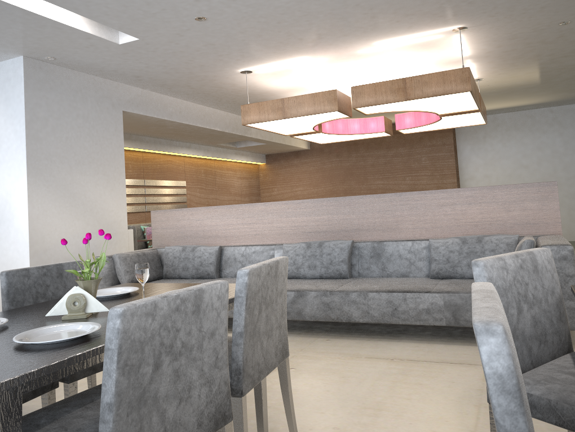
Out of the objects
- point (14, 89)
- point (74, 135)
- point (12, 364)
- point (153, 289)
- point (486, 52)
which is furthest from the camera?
point (486, 52)

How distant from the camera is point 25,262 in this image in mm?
4552

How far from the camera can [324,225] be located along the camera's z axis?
14.5ft

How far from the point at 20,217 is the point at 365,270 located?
123 inches

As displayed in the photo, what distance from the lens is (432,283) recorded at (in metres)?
3.56

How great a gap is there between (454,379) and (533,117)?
8.15m

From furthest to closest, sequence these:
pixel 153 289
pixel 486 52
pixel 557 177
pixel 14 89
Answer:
pixel 557 177, pixel 486 52, pixel 14 89, pixel 153 289

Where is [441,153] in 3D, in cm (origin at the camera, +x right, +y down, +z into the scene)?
(298, -121, 960)

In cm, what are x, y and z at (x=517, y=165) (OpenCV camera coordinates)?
(441, -97, 950)

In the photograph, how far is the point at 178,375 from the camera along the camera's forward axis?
120 centimetres

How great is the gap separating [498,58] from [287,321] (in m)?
3.88

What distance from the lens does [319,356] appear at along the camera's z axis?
3.22 m

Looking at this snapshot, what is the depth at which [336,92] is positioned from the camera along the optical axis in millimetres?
5023

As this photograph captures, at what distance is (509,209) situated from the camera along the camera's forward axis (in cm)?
378

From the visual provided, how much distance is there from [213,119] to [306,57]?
102 inches

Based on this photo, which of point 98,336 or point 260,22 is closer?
point 98,336

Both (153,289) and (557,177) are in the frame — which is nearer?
(153,289)

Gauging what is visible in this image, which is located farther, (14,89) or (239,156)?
(239,156)

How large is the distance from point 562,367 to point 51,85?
191 inches

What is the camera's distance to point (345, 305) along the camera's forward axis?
11.5ft

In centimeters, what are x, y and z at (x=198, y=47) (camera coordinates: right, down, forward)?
(-84, -158, 459)

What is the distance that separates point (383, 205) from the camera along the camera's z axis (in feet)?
13.8

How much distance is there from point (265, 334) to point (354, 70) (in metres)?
4.65
